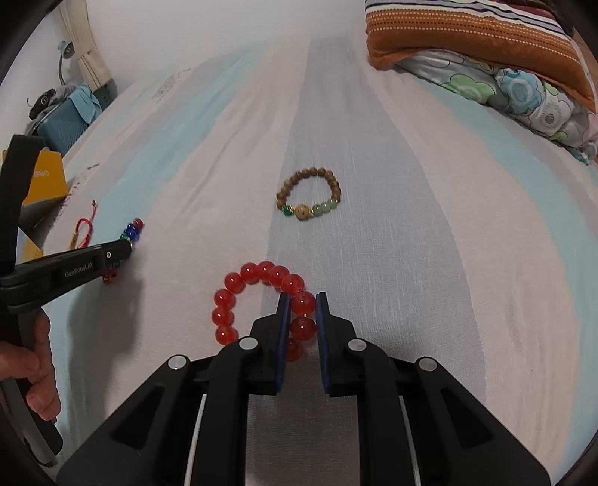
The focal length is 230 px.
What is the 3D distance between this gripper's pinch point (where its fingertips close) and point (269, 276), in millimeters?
37

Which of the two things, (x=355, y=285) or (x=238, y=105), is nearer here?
(x=355, y=285)

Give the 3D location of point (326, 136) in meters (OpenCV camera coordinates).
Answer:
(0.026, -0.134, 0.265)

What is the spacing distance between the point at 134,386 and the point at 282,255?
16.2 cm

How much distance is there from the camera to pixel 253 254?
0.561 feet

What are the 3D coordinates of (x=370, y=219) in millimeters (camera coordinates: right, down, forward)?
(52, -19, 180)

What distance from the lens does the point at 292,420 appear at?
0.105 metres

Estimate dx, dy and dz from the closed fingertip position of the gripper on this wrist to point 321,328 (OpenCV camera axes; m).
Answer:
(0.005, -0.001, -0.038)

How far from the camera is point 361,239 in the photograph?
17.0 centimetres

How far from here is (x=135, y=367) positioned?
122mm

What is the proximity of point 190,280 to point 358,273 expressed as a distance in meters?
0.126

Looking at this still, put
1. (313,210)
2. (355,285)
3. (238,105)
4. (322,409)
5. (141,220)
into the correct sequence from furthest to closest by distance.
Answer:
(238,105) → (141,220) → (313,210) → (355,285) → (322,409)

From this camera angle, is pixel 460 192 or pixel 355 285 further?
pixel 460 192

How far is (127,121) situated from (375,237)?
0.814 m

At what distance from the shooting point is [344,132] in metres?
0.267

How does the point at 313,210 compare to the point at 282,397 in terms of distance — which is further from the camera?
the point at 313,210

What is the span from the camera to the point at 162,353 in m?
0.129

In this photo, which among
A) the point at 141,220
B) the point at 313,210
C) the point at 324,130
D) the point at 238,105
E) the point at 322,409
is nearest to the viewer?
the point at 322,409

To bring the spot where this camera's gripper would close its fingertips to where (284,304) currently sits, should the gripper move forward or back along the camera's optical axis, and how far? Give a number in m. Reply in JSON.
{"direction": "back", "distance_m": 0.020}

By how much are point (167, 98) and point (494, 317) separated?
2.873 ft

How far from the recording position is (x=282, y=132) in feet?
0.932

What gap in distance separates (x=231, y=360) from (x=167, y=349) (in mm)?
107

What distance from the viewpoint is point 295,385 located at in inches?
4.61

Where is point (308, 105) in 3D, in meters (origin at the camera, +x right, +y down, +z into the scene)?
(0.005, -0.231, 0.337)

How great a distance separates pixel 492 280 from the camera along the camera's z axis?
5.38 inches

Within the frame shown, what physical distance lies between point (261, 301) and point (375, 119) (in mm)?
290

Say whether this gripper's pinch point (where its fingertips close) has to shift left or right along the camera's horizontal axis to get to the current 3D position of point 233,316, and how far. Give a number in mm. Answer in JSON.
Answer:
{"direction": "left", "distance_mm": 50}
